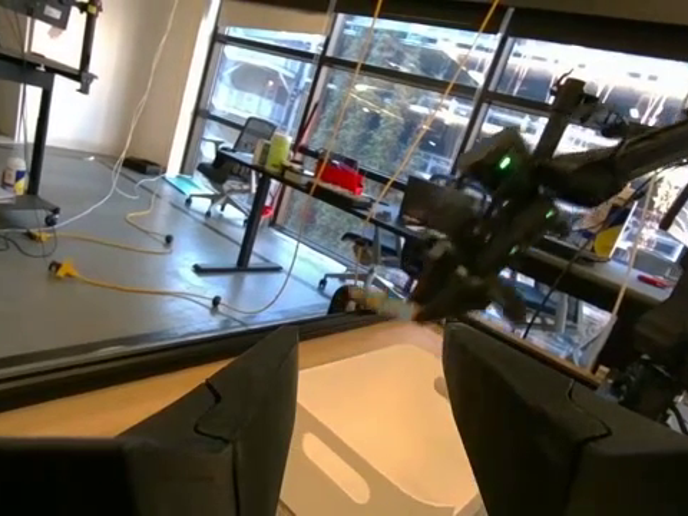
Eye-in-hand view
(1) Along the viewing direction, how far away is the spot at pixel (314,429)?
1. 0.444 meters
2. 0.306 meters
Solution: 2
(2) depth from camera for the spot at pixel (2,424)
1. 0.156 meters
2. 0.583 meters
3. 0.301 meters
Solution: 3
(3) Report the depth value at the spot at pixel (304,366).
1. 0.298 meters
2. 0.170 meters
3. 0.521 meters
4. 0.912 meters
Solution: 3
